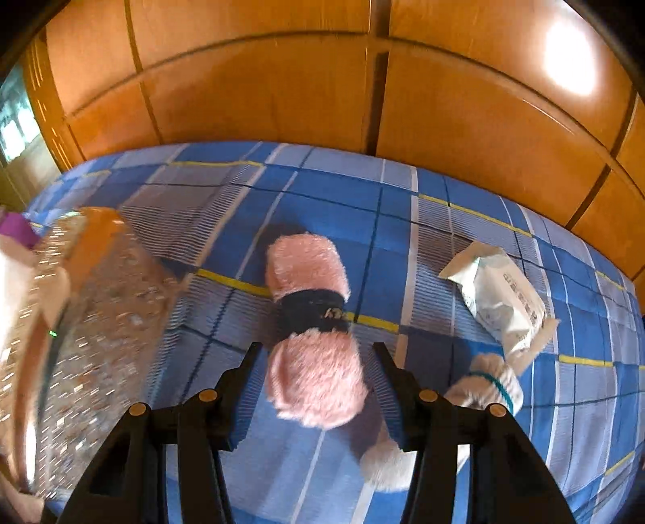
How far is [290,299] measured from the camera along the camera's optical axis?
0.147m

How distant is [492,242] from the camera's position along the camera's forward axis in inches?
8.54

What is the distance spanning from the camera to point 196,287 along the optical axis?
0.184 m

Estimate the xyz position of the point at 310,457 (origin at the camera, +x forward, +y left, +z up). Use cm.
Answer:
(12.5, 0.4, -10.9)

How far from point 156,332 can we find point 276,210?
0.509 ft

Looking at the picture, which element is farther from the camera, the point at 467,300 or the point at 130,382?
the point at 467,300

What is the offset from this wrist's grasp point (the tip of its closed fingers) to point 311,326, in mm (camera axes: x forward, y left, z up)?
(5, 4, 12)

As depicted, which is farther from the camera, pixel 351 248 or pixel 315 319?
pixel 351 248

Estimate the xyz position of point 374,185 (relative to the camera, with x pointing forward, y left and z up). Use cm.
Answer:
(25.4, -6.4, 10.6)

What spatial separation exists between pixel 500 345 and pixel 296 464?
18.1 centimetres

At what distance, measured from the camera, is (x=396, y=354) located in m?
0.163

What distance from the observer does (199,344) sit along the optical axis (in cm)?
16.0

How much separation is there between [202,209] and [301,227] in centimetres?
11.0

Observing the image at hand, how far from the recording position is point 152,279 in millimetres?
123

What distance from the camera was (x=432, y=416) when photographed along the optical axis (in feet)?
0.206

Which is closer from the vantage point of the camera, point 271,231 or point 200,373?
point 200,373

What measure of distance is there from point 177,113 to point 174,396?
425mm

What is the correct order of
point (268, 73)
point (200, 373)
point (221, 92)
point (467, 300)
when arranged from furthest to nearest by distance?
1. point (221, 92)
2. point (268, 73)
3. point (467, 300)
4. point (200, 373)

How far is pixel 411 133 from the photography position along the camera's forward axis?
267mm

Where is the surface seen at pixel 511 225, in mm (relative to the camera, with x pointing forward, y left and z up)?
(233, -243, 70)

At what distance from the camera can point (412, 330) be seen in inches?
6.76

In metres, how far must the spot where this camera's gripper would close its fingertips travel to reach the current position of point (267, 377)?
0.036

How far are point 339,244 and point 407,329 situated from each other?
3.56 inches

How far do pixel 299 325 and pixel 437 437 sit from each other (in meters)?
0.095

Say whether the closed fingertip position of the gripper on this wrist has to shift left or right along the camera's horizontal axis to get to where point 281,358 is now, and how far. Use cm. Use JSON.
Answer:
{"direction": "left", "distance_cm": 2.1}

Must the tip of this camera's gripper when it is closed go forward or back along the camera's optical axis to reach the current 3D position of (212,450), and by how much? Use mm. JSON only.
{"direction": "back", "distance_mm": 78}

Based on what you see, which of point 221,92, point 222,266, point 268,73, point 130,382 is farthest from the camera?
point 221,92
